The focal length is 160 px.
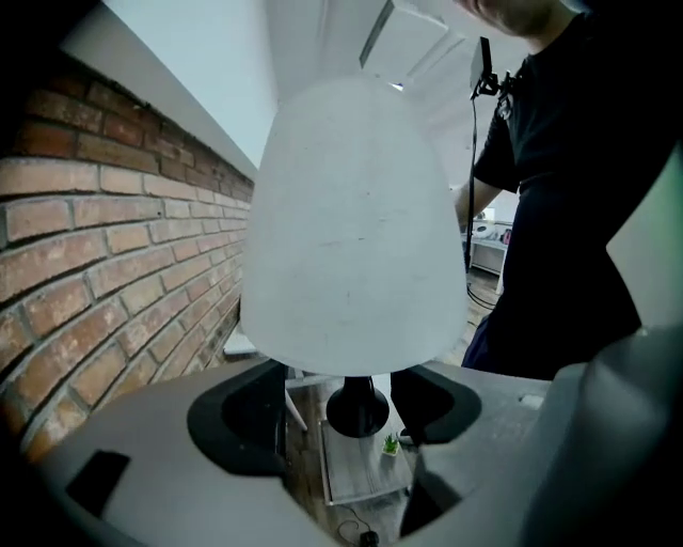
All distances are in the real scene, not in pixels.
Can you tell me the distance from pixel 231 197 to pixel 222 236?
25.1 centimetres

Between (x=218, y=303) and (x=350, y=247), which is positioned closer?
(x=350, y=247)

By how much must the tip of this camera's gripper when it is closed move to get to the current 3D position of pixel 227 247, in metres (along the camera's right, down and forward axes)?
(-0.514, -0.178, 0.526)

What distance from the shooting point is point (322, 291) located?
0.063 metres

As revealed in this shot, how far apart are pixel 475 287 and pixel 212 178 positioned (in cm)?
356.0

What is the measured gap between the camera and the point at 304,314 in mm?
65

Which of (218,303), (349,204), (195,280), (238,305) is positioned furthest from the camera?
(238,305)

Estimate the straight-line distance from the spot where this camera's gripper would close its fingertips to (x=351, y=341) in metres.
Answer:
0.054

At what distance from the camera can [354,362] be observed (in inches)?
2.51

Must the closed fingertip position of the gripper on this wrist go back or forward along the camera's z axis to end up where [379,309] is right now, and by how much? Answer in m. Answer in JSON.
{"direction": "back", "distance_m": 0.047}

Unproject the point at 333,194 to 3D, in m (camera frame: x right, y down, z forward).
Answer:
(-0.003, -0.032, 0.061)

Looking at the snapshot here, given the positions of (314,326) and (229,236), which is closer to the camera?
(314,326)

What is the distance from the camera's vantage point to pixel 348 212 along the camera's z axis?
61 millimetres

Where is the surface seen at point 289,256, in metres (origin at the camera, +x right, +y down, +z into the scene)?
(-0.021, -0.008, 0.066)

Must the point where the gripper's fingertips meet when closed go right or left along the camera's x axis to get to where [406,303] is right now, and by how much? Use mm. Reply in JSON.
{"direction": "right", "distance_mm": 19}

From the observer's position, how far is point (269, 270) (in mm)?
70

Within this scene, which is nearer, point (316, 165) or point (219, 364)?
point (316, 165)

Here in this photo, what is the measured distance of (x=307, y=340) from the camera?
6.6cm

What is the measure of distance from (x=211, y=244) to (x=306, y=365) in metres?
0.660

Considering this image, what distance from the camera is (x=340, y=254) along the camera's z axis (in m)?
0.062

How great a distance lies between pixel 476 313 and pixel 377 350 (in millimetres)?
2404

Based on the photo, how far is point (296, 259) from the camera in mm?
65

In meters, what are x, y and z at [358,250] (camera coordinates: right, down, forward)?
(0.007, -0.009, 0.061)

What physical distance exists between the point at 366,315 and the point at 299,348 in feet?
0.109

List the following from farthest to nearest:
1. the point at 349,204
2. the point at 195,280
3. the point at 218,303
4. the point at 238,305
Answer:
the point at 238,305 > the point at 218,303 > the point at 195,280 > the point at 349,204

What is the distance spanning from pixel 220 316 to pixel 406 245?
65.8cm

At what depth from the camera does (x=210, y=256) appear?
493 millimetres
